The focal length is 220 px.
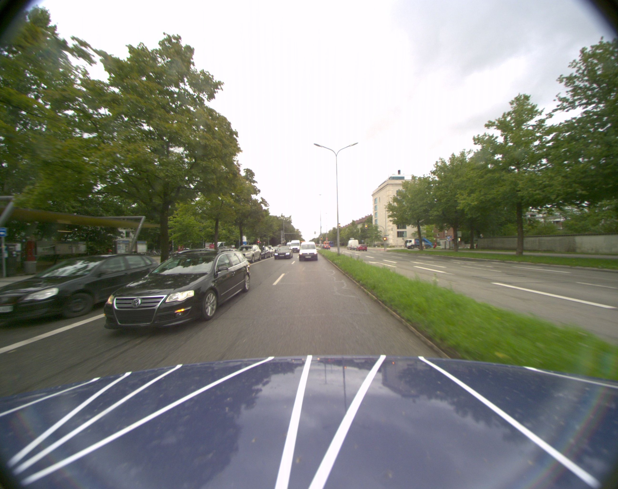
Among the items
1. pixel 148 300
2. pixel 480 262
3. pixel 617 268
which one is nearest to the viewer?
pixel 148 300

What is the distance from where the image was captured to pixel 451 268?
1347 cm

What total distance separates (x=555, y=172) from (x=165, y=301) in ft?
68.9

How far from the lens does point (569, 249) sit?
24573 mm

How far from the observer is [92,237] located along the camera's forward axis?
23.4m

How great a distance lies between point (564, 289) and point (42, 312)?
47.8 feet

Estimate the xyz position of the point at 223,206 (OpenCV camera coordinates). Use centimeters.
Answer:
(-747, -344, 1870)

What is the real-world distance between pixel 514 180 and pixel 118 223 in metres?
31.9

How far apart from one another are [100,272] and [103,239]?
24928mm

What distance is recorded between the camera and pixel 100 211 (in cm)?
2208

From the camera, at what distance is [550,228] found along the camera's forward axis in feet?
96.4

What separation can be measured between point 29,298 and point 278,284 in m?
6.62

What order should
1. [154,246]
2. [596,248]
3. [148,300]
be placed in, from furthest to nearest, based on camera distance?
[154,246], [596,248], [148,300]

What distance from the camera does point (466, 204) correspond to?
19116mm

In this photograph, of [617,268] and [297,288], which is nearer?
[297,288]

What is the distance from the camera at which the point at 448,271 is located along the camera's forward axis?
478 inches

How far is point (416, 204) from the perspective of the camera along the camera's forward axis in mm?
30181

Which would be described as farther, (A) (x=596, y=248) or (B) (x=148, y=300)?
(A) (x=596, y=248)

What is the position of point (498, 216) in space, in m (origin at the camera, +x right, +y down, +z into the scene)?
(27.95, -4.55, 32.18)

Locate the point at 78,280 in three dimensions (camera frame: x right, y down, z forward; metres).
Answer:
(-5.97, 0.86, 5.60)

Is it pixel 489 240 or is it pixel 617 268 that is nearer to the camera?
pixel 617 268

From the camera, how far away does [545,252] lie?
2244cm

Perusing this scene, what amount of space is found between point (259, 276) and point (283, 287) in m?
3.58
